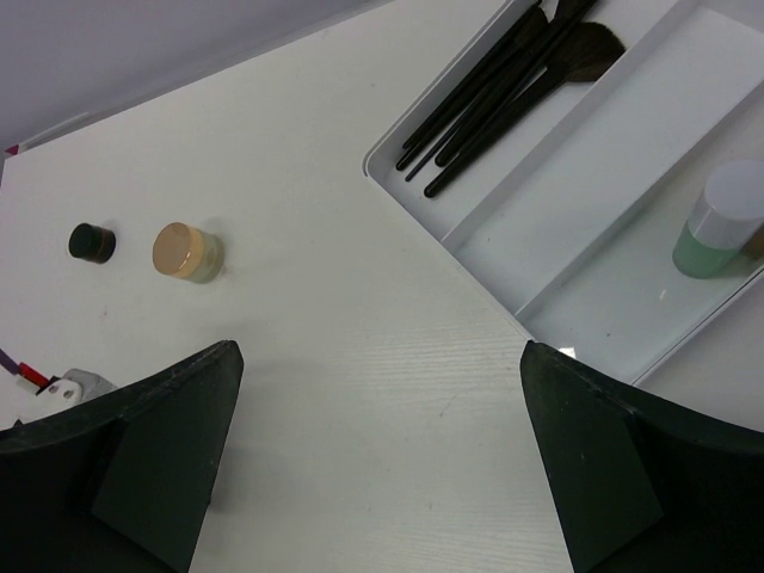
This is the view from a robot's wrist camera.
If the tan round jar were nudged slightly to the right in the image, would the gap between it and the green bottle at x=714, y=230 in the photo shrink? Yes
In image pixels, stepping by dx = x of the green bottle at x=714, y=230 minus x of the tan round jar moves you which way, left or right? Right
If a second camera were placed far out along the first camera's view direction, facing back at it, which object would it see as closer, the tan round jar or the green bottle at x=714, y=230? The tan round jar
